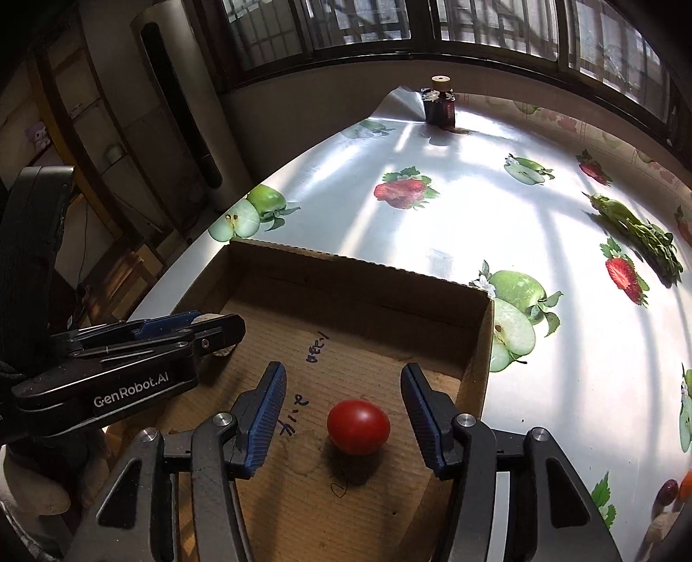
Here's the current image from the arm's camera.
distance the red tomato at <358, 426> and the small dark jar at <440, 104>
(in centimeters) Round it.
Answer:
Close to 48 cm.
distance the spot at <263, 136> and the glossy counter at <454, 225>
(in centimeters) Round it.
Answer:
Close to 170 cm.
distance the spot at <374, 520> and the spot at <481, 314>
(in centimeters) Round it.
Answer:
Close to 13 cm.
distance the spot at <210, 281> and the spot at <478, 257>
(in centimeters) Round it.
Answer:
Close to 22 cm.
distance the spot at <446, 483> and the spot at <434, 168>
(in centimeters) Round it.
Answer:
Close to 32 cm.
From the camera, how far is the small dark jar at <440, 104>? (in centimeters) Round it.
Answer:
Around 34 cm.
